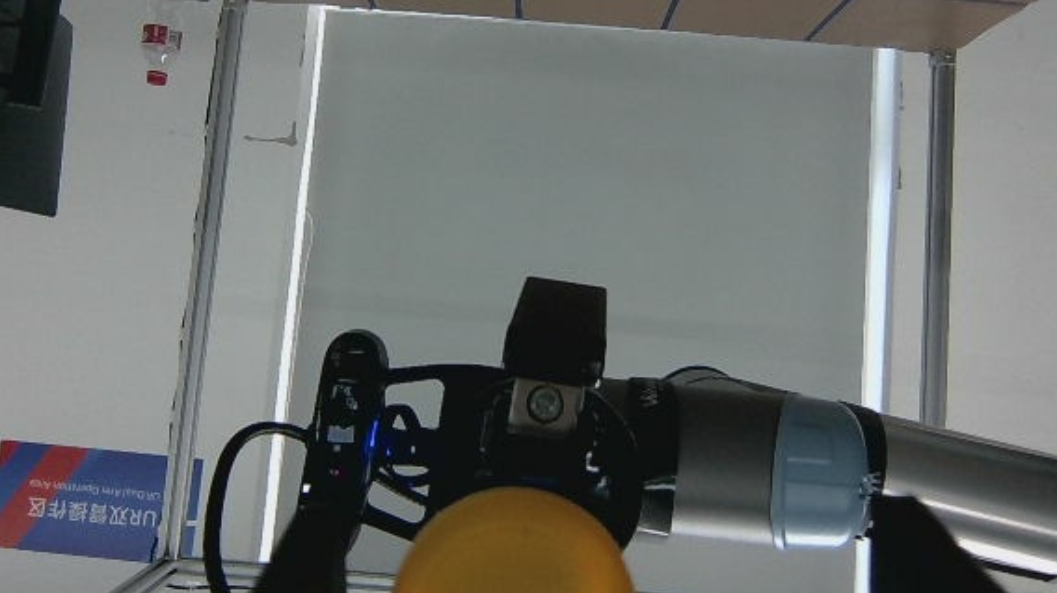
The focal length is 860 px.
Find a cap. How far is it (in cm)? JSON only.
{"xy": [510, 573], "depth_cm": 26.6}
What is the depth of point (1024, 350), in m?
2.390
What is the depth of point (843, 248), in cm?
243.6
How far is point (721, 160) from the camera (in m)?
2.460
